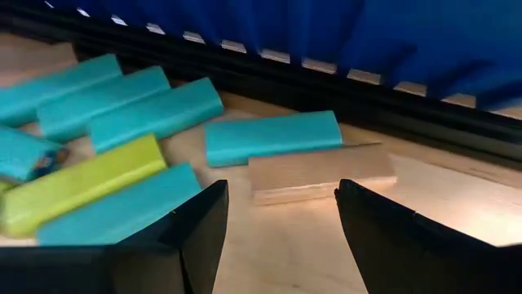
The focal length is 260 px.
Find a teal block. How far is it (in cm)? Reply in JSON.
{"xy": [272, 137], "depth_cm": 14.3}
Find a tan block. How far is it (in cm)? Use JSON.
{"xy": [320, 177], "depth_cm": 13.0}
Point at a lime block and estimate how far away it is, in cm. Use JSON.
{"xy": [86, 184], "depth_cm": 12.8}
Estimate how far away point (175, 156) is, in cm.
14.8
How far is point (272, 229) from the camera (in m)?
0.127
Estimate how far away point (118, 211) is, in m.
0.122
